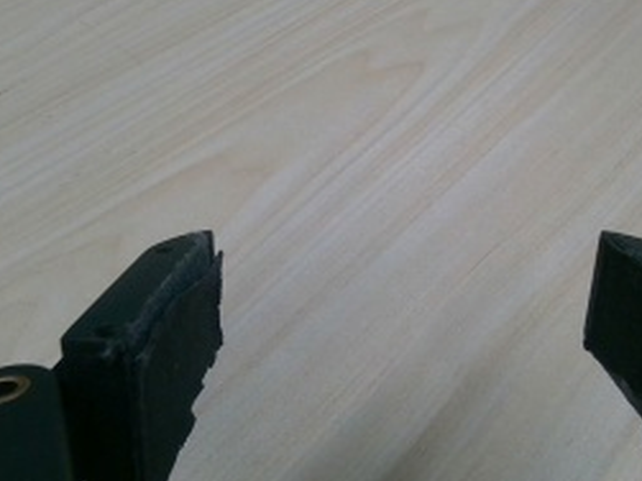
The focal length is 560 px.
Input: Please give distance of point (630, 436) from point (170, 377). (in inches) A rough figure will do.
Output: 5 in
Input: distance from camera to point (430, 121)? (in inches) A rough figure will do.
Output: 8 in
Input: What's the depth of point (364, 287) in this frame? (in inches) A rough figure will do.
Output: 7 in
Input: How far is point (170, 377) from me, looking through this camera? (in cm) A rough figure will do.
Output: 8 cm
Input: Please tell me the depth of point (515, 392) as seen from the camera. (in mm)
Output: 148 mm
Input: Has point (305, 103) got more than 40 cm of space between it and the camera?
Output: no
